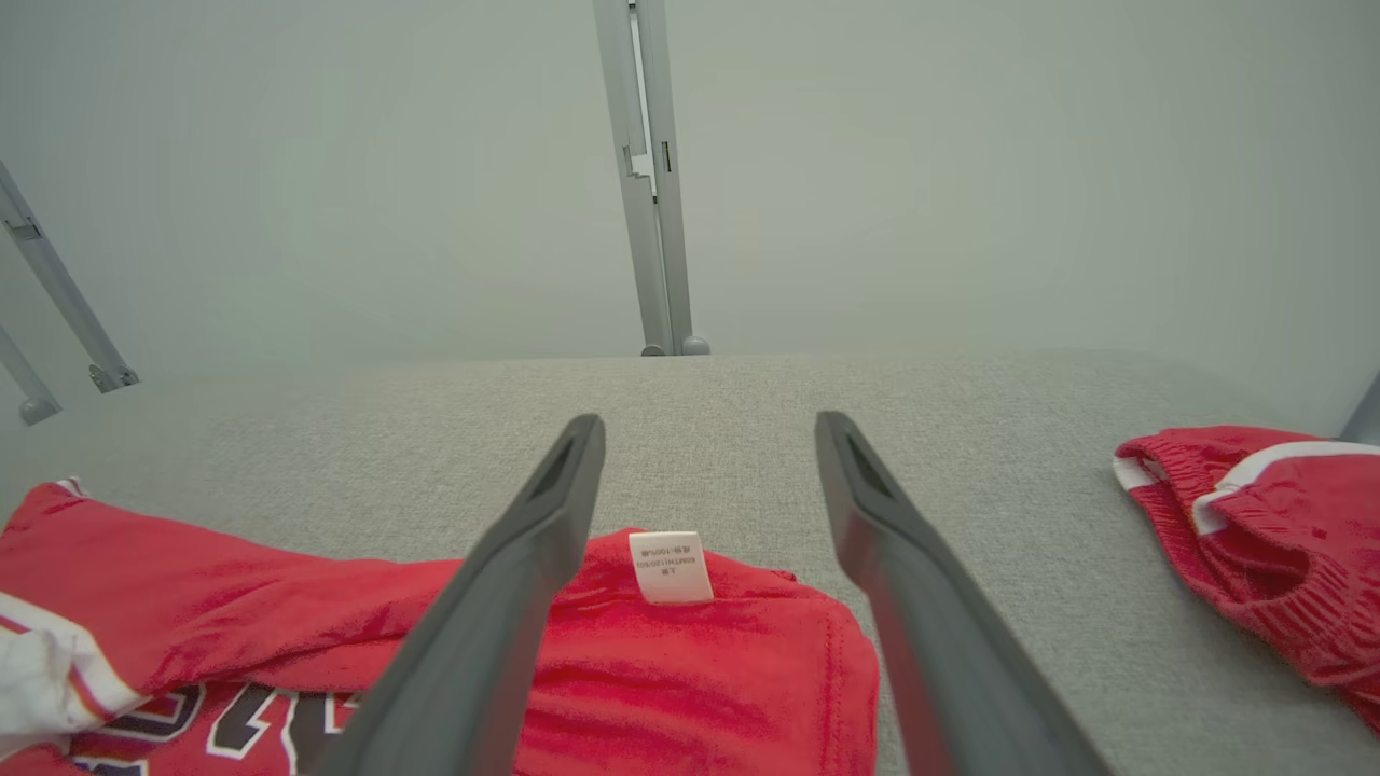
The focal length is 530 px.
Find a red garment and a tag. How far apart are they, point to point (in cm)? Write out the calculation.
Red garment: at (1260, 527), depth ≈ 19.4 cm
Tag: at (670, 567), depth ≈ 19.5 cm
Difference in the image plane ≈ 22.7 cm
Depth difference = 19.5 - 19.4 = 0.1 cm
Total distance = sqrt(difference in the image plane^2 + depth difference^2) = sqrt(22.7^2 + 0.1^2) = 22.7 cm
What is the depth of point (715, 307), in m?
0.753
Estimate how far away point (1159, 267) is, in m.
0.640
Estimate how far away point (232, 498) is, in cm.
31.8
